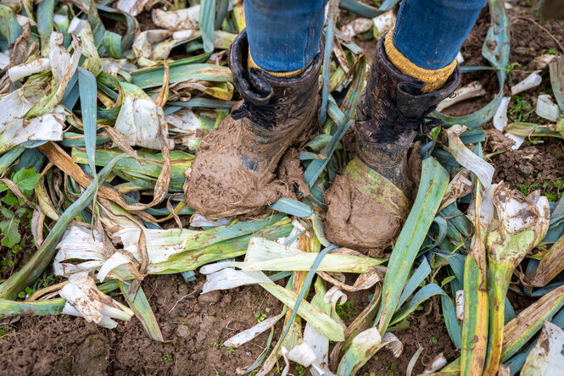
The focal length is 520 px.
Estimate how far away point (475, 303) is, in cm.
72.3
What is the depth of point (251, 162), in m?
0.79
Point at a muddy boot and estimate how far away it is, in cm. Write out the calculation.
Location: (382, 158)
Edge pixels: (355, 248), (408, 75)
Size in pixels = √((408 − 355)² + (248 − 75)²) = 181 px
Real size ≈ 27.3 cm
Distance = focal length × real size / size in pixels = 520 × 27.3 / 181 = 78.4 cm
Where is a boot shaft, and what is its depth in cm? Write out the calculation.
Location: (272, 92)
Edge pixels: (229, 65), (309, 116)
Size in pixels = √((309 − 229)² + (116 − 65)²) = 95 px
Real size ≈ 12.6 cm
Distance = focal length × real size / size in pixels = 520 × 12.6 / 95 = 69.0 cm
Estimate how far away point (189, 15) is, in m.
0.97
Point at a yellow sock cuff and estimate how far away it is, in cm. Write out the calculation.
Location: (416, 70)
Edge pixels: (384, 47), (444, 83)
Size in pixels = √((444 − 384)² + (83 − 47)²) = 70 px
Real size ≈ 8.7 cm
Distance = focal length × real size / size in pixels = 520 × 8.7 / 70 = 64.6 cm
